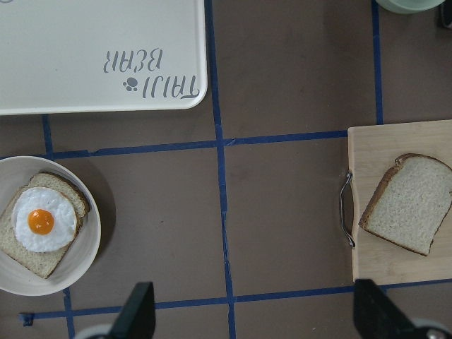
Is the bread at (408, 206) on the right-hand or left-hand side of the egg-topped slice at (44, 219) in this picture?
right
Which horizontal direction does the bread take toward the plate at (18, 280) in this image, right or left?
left
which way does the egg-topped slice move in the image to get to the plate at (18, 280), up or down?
down
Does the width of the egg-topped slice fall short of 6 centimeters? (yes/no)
no
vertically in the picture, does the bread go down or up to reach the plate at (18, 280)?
down
